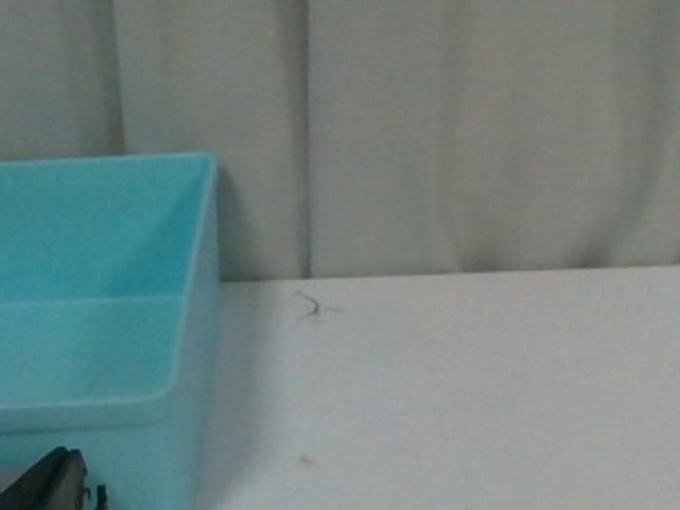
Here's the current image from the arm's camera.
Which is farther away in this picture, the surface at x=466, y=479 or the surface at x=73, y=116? The surface at x=73, y=116
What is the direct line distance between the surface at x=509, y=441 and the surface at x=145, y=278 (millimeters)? About 258 mm
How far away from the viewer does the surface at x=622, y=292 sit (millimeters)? About 596 mm
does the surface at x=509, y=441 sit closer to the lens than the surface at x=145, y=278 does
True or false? True
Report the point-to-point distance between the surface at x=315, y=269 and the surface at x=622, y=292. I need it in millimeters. About 206 mm
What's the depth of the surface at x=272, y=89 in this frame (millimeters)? About 542 mm
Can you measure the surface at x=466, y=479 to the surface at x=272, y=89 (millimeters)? About 254 mm
